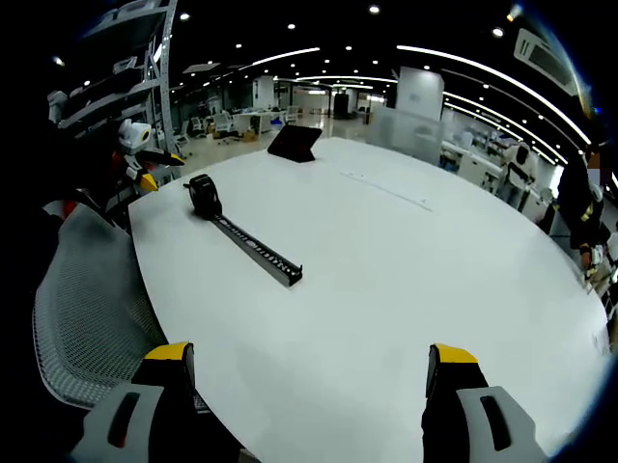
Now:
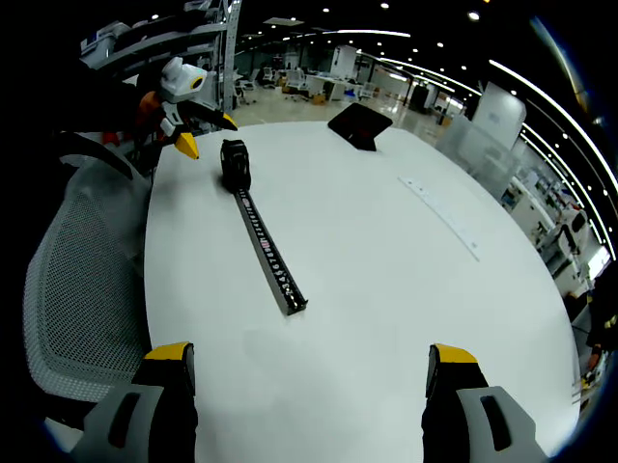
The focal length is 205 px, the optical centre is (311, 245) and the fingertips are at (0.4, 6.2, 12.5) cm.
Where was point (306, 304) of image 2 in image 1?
[301, 271]
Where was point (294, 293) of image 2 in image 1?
[289, 266]
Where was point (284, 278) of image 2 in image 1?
[276, 260]
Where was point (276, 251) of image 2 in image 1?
[262, 245]
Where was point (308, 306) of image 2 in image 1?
[303, 272]
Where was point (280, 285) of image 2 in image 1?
[276, 266]
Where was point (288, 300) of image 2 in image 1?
[286, 273]
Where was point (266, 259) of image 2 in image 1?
[257, 254]
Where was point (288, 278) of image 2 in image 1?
[279, 259]
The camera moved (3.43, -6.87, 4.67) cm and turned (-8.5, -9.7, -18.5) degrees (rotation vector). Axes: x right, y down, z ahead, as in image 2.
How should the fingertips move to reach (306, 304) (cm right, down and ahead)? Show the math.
Same point in image 1: (301, 271)
Lens distortion: small
Without the rotation = (301, 271) rotated by (8.5, 9.7, 18.5) degrees = (332, 242)
Disparity in y = 242 - 304 = -62 px
Pixels from centre = 242 - 245 = -3 px
Depth = (focal length × move down - pixels from centre × move ahead) / disparity = (205 × (-6.87) - (-3) × 4.67) / (-62) = (-1408.35 - (-14.01)) / (-62) = -1394.34 / (-62) = 22.5 cm
Right of the camera ≈ -0.6 cm
Down from the camera ≈ 6.7 cm
From the fingertips = (right, down, depth) - fingertips = (-0.6, 6.7, 22.5) - (0.4, 6.2, 12.5) = (-1.0, 0.5, 10.0) cm
If I closed now, would that point be between the fingertips? no
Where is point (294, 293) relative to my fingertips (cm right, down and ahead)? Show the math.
Same point in image 1: (289, 266)
Lens distortion: small
Without the rotation = (289, 266) rotated by (8.5, 9.7, 18.5) degrees = (323, 233)
Disparity in y = 233 - 293 = -60 px
Pixels from centre = 233 - 245 = -12 px
Depth = (focal length × move down - pixels from centre × move ahead) / disparity = (205 × (-6.87) - (-12) × 4.67) / (-60) = (-1408.35 - (-56.04)) / (-60) = -1352.31 / (-60) = 22.5 cm
Right of the camera = (x - centre x) × depth / focal length = (294 - 311) × 22.5 / 205 = -1.9 cm
Down from the camera = (y - centre y) × depth / focal length = (293 - 245) × 22.5 / 205 = 5.3 cm
From the fingertips = (right, down, depth) - fingertips = (-1.9, 5.3, 22.5) - (0.4, 6.2, 12.5) = (-2.3, -0.9, 10.0) cm
If I closed now, would that point be between the fingertips? no
